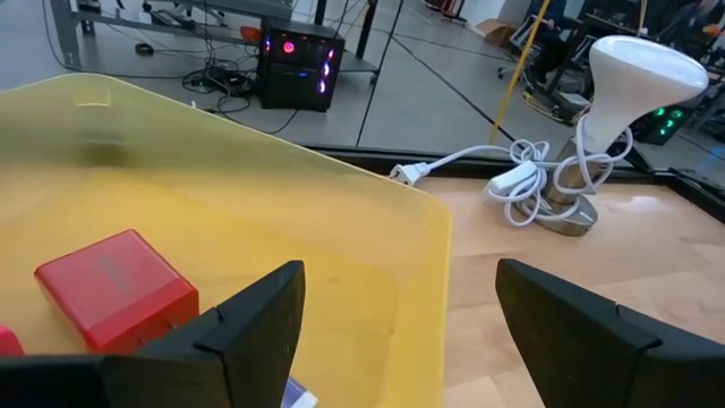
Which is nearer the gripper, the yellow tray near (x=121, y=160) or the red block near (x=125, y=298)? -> the red block
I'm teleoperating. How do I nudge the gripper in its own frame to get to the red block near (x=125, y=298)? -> 0.116 m left, 0.037 m down, 0.040 m forward
